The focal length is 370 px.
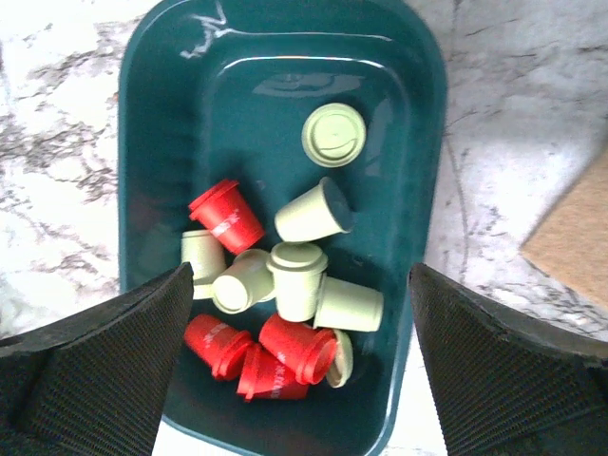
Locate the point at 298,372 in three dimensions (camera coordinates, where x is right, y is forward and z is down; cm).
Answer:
(-0.4, 22.1, 8.5)

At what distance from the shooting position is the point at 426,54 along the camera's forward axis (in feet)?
0.491

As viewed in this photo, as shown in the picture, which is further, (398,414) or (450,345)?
(398,414)

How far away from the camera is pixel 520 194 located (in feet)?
0.679

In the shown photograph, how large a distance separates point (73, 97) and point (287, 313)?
0.762 feet

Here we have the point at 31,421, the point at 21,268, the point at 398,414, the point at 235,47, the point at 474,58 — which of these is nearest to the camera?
the point at 31,421

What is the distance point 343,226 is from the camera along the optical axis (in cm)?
21.0

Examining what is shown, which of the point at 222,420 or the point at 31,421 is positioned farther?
the point at 222,420

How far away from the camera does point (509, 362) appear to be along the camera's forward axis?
0.249 feet

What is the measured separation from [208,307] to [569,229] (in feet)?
0.758

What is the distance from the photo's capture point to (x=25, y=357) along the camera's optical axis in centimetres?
6.1

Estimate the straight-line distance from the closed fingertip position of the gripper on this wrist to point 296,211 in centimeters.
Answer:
7.3

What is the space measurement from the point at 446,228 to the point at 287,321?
113 millimetres

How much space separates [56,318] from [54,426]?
12.61 inches

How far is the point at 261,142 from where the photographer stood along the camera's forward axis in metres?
0.241

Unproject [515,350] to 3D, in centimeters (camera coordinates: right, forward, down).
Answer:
(4.2, 7.4, 2.4)

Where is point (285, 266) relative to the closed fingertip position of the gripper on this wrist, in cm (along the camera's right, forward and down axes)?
(-0.6, 6.8, 0.3)

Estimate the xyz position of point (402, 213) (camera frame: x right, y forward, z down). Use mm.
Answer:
(57, 220, -10)

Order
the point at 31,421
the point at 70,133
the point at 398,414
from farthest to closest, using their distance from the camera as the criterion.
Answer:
the point at 70,133
the point at 398,414
the point at 31,421

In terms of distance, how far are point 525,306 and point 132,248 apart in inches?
9.11

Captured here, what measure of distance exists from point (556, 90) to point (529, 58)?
0.022m

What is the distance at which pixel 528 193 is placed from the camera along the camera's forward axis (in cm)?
20.6

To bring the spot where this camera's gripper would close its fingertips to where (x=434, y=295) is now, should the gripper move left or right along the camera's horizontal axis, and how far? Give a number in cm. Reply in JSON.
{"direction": "right", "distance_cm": 4.7}

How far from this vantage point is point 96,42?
0.880 ft

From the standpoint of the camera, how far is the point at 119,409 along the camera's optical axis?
0.294ft

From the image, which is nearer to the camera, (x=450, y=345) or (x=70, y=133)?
(x=450, y=345)

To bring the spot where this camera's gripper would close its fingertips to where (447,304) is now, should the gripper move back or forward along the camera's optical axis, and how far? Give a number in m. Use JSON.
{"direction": "back", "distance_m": 0.041}
